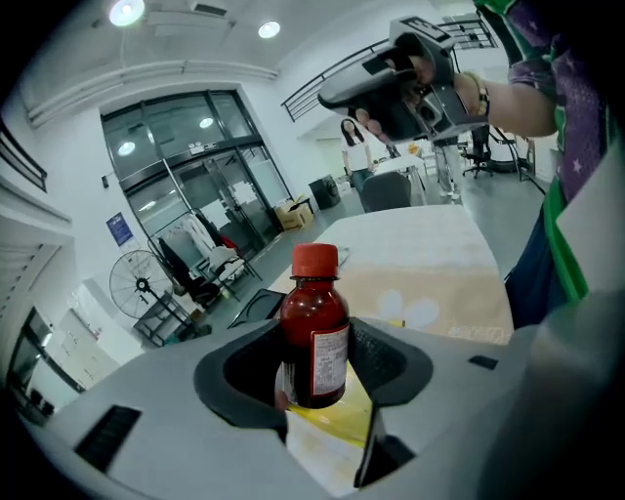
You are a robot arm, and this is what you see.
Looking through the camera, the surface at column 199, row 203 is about 103 inches away.
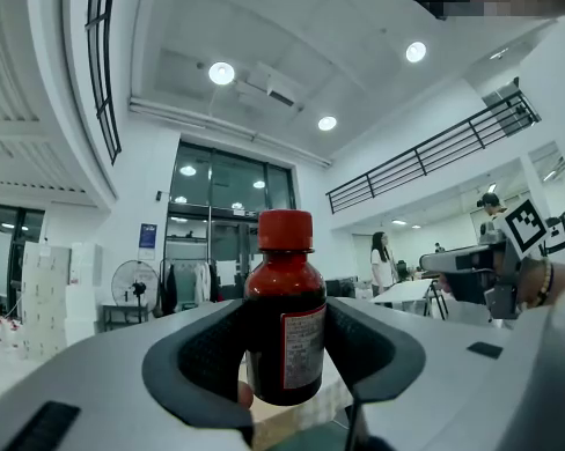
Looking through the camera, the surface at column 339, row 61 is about 136 inches away.
